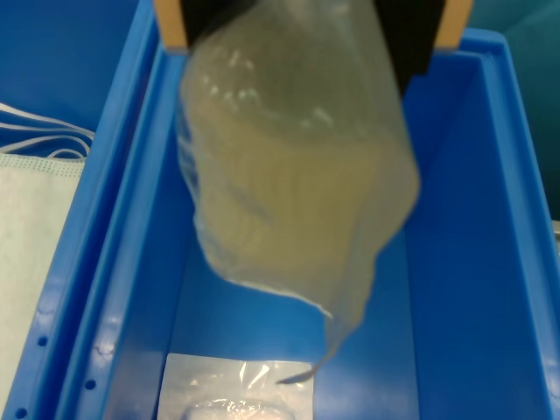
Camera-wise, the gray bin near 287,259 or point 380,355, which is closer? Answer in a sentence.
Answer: This photo doesn't show any gray bin.
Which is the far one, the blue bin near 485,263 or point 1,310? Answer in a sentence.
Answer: Seen from the camera, of the blue bin near 485,263 and point 1,310 the further one is point 1,310.
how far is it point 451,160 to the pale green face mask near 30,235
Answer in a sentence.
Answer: The segment joining point 451,160 and the pale green face mask near 30,235 has a length of 24.2 cm.
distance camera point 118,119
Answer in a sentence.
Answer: The estimated depth of point 118,119 from the camera is 21.1 cm.
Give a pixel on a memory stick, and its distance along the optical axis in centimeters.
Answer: I don't see a memory stick.
